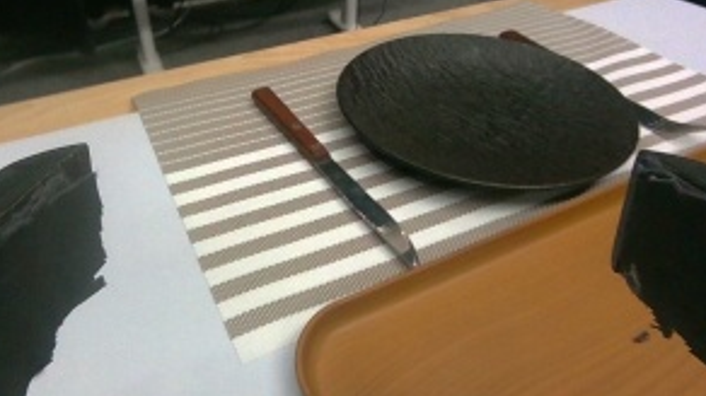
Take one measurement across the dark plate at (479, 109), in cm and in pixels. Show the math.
Physical size ≈ 20.1 cm
Edges: (338, 83), (635, 142)
Size in pixels = √((635 − 338)² + (142 − 83)²) = 303 px
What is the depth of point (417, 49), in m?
0.448
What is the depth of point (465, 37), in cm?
45.9
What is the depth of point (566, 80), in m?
0.412
